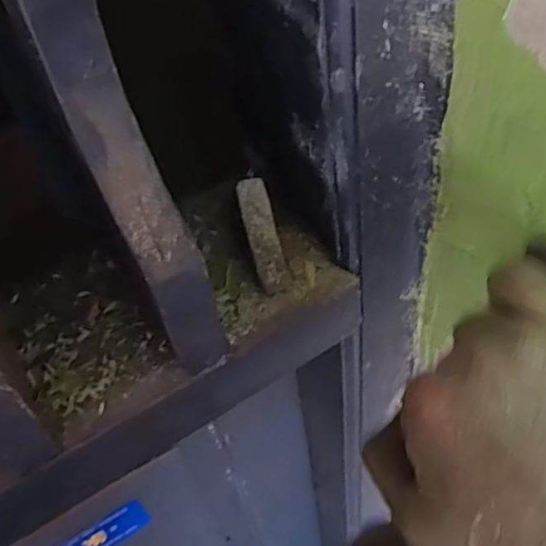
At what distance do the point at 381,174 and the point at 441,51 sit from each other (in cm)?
5.7

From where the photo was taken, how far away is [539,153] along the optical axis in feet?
0.699

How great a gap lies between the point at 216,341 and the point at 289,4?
0.464 feet

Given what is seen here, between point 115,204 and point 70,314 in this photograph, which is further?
point 70,314

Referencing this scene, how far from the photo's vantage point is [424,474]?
0.215m

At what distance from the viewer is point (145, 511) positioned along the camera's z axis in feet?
1.681

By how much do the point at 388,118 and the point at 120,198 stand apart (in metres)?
0.107

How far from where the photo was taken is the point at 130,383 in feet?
0.902

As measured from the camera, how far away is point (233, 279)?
0.300 metres

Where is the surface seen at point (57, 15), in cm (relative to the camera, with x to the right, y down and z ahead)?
(-6.5, -7.9, 19.0)

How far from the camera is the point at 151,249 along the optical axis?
233 mm

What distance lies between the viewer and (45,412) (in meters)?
0.270

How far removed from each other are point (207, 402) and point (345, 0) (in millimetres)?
188

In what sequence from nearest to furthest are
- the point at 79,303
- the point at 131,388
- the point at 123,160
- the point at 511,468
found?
the point at 511,468 < the point at 123,160 < the point at 131,388 < the point at 79,303

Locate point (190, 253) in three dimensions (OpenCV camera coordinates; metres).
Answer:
(-0.031, -0.007, 0.236)

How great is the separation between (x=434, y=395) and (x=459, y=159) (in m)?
0.100

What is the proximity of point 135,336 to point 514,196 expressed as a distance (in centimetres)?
17.4

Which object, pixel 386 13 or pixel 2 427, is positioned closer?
pixel 386 13

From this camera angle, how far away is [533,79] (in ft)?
0.653

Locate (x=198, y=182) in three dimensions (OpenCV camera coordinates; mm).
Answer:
(-40, -49, 336)

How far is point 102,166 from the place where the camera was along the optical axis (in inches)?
8.93

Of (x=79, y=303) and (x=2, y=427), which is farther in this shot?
(x=79, y=303)

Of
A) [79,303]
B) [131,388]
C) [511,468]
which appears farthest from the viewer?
[79,303]
